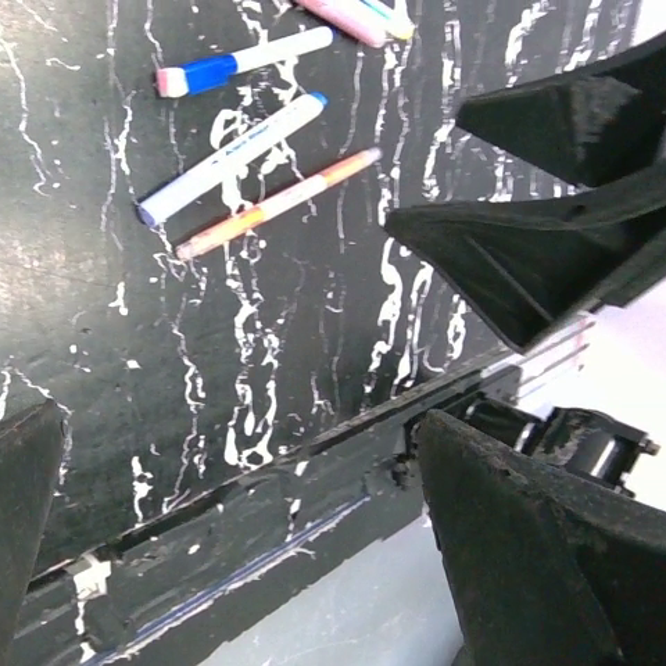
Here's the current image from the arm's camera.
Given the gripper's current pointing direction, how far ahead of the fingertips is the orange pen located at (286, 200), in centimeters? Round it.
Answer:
Approximately 19 centimeters.
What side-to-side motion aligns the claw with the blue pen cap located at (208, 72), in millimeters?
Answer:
15 millimeters left to line up with the blue pen cap located at (208, 72).
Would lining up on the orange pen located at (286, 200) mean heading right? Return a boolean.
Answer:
True
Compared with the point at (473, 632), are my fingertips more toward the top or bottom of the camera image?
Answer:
The fingertips are nearer the top of the camera image than the point at (473, 632).
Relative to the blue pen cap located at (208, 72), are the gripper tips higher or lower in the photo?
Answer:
The gripper tips are lower in the photo.
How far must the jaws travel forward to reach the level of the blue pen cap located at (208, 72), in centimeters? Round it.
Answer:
Still 18 centimeters.
